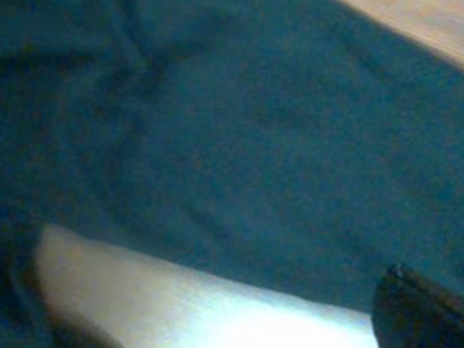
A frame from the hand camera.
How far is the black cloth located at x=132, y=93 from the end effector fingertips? 17 centimeters
